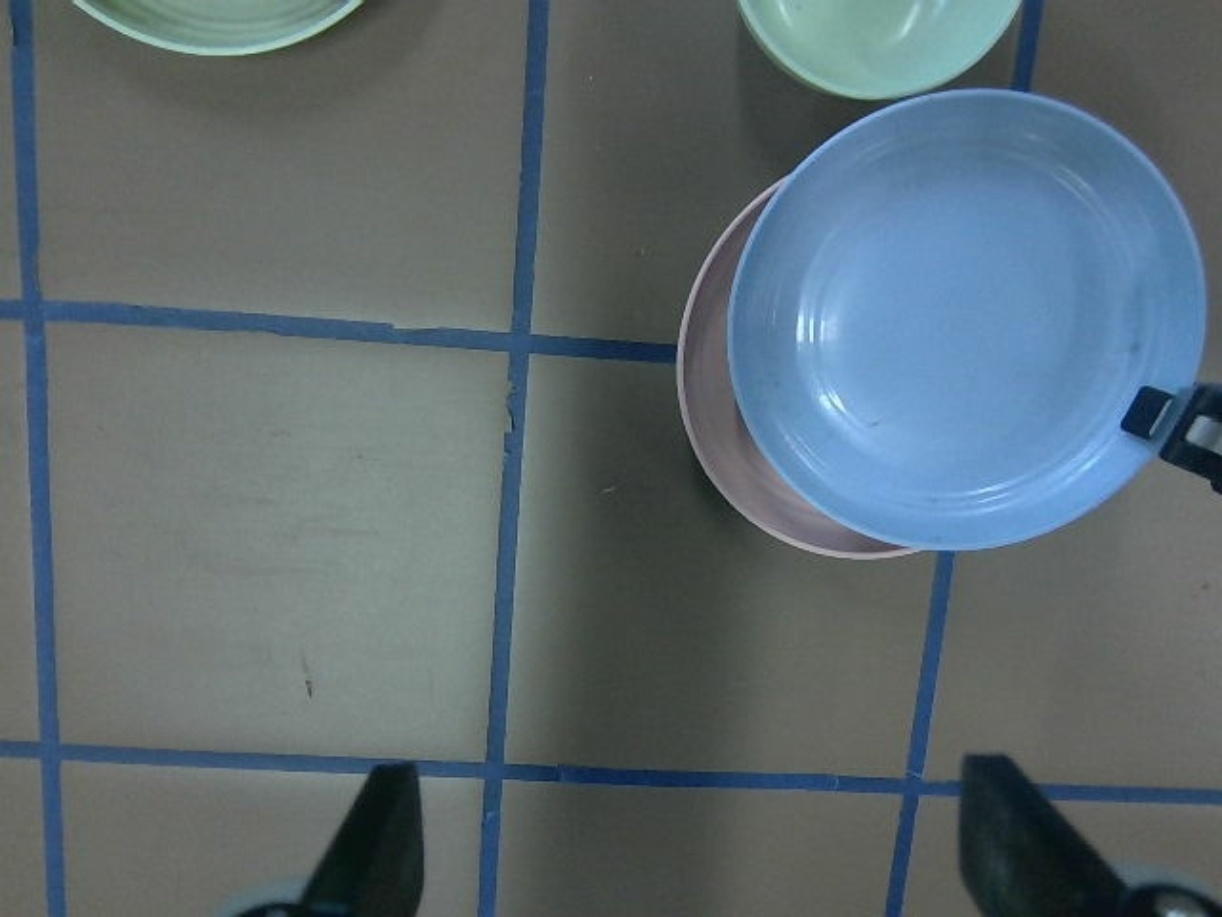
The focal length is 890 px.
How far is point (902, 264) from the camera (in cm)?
39.1
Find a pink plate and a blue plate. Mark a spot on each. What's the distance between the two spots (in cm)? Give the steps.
Pink plate: at (739, 472), depth ~ 46.2 cm
Blue plate: at (965, 285), depth ~ 39.0 cm
Difference across the image ~ 12.2 cm
Depth difference = 46.2 - 39.0 = 7.2 cm
Straight-line distance = sqrt(difference across the image**2 + depth difference**2) = sqrt(12.2**2 + 7.2**2) = 14.2 cm
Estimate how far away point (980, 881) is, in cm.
14.3
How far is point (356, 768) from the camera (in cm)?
49.7
